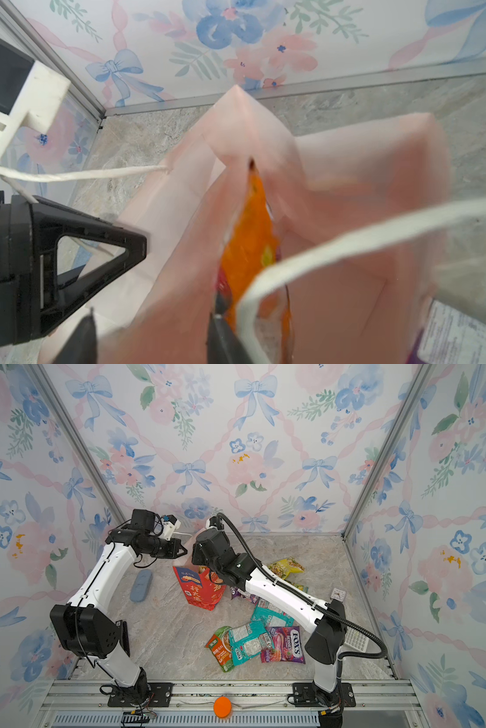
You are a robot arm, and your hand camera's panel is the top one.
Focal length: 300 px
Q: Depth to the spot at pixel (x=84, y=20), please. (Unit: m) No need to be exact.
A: 0.47 m.
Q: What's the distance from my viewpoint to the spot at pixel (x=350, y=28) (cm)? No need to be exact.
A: 47 cm.
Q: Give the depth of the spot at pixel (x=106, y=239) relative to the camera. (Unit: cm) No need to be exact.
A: 17 cm.
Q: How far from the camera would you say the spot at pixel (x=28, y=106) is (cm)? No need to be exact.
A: 12 cm.
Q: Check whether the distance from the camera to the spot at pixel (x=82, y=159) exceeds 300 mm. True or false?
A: True.
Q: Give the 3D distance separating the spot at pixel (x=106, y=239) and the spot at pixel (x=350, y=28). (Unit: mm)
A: 444 mm.
